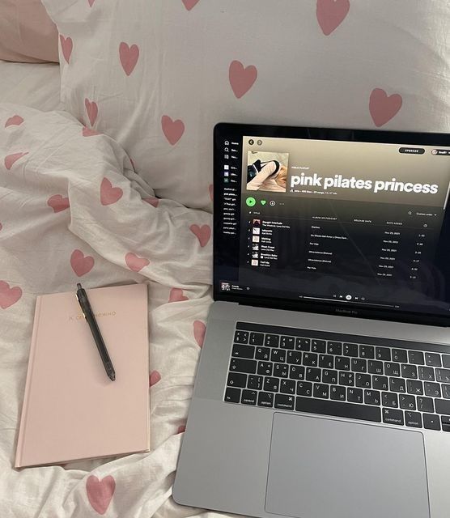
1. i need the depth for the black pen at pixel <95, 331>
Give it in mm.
989
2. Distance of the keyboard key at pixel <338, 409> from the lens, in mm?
930
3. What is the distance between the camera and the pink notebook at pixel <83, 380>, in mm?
954
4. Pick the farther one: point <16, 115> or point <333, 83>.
point <16, 115>
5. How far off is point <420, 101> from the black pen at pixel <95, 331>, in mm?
463
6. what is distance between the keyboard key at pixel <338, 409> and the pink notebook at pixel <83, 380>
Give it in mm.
291
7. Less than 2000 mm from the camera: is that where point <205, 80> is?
Yes
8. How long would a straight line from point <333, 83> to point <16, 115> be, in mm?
440
